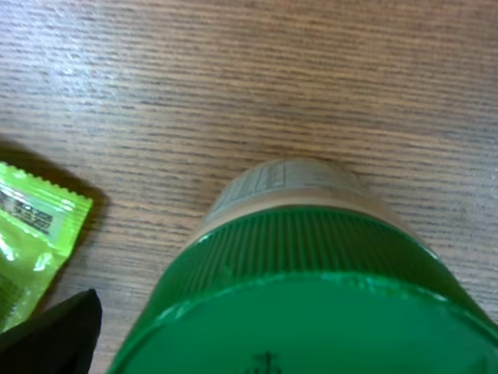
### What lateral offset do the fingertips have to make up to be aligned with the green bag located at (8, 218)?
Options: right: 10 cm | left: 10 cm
left: 10 cm

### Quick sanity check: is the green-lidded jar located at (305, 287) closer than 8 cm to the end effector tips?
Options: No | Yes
Yes

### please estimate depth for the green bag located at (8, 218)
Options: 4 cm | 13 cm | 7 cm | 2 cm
13 cm

